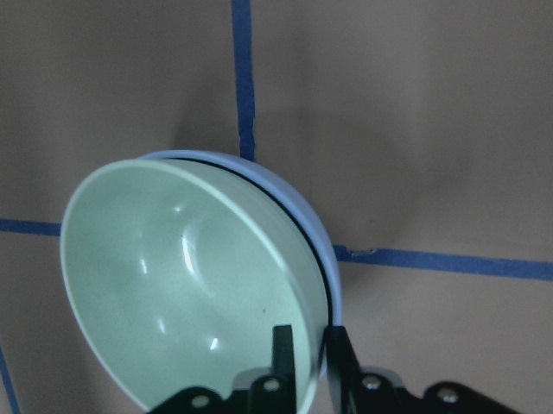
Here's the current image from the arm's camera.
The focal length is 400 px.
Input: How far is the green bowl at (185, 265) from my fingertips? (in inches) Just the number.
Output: 3.9
